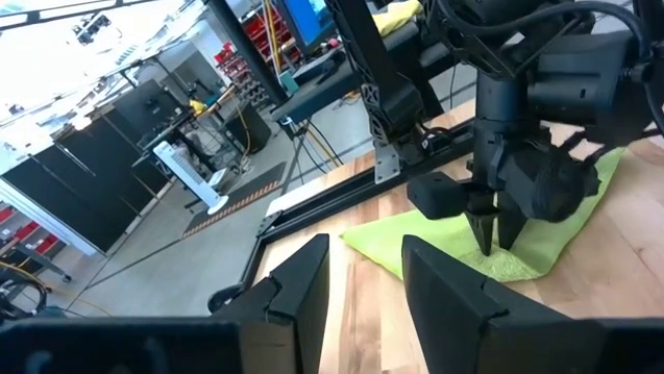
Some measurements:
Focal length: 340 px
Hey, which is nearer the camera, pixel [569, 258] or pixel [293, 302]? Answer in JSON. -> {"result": "pixel [293, 302]"}
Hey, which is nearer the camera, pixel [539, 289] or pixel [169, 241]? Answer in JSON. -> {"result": "pixel [539, 289]"}
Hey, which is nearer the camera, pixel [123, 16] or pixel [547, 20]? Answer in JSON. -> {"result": "pixel [547, 20]"}
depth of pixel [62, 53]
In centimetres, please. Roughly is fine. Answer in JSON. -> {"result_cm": 463}
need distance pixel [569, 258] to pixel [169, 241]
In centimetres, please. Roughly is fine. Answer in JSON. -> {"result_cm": 439}
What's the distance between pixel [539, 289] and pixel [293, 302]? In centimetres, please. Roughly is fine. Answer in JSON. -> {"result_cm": 35}
